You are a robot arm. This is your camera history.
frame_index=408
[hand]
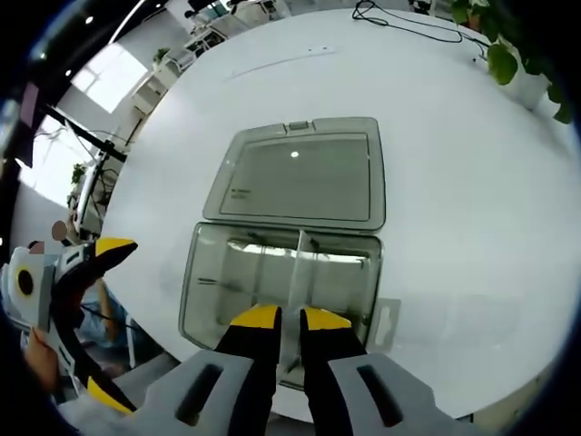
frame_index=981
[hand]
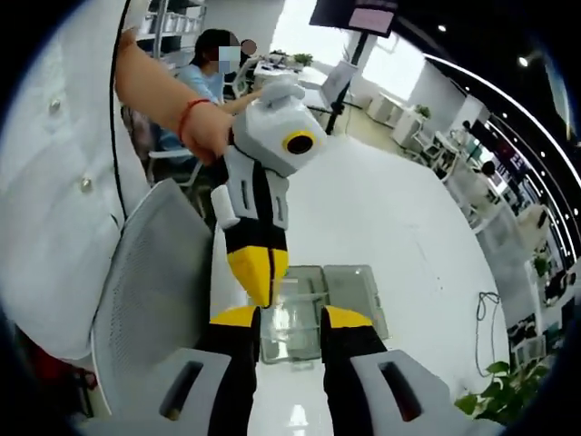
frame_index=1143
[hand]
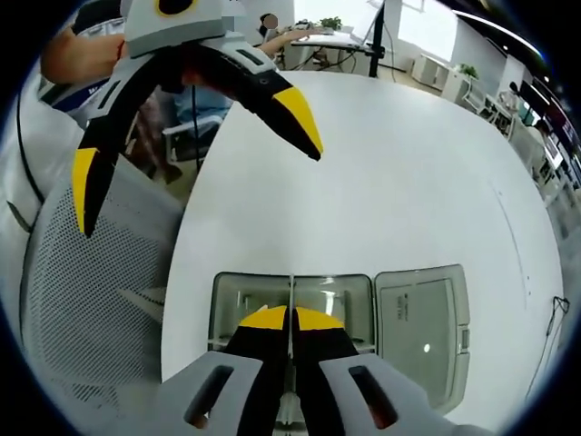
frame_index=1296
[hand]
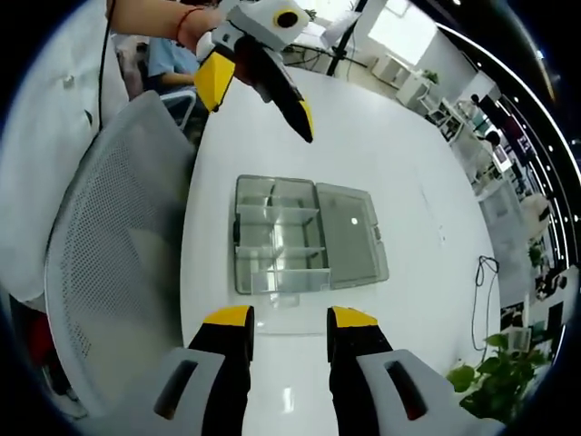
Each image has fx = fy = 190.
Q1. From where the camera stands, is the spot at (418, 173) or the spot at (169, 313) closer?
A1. the spot at (169, 313)

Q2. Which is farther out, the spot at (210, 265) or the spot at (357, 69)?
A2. the spot at (357, 69)

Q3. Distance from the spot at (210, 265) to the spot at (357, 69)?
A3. 185.9 inches

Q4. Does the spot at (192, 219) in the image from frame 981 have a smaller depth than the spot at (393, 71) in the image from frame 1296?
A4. yes

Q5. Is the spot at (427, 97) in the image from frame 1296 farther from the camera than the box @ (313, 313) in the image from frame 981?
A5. yes

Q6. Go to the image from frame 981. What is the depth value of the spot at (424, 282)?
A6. 16.1 inches

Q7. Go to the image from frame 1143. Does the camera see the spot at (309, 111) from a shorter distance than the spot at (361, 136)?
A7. yes

